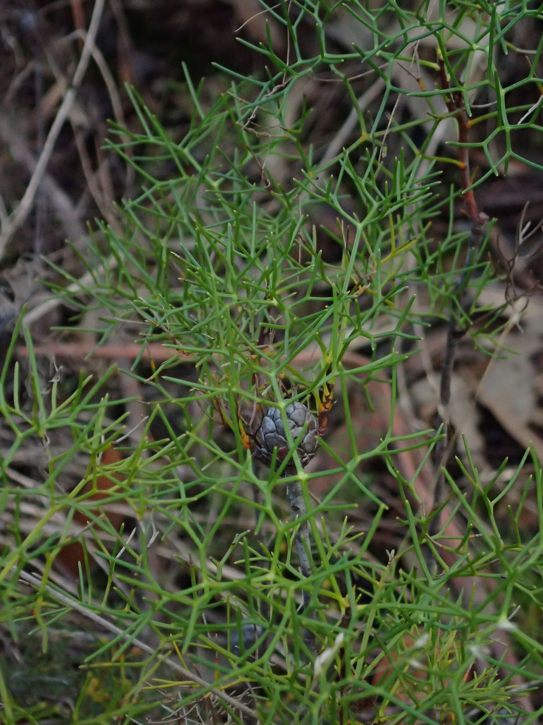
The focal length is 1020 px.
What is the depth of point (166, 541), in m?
0.481
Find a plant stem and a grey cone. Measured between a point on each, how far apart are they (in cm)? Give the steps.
Plant stem: at (460, 296), depth ≈ 39.8 cm
Grey cone: at (279, 435), depth ≈ 29.2 cm
Gap in the image plane ≈ 8.6 cm
Depth gap = 39.8 - 29.2 = 10.6 cm
Distance = √(gap in the image plane² + depth gap²) = √(8.6² + 10.6²) = 13.6 cm
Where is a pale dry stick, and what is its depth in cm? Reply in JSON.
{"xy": [127, 637], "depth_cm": 27.5}
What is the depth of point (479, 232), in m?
0.358
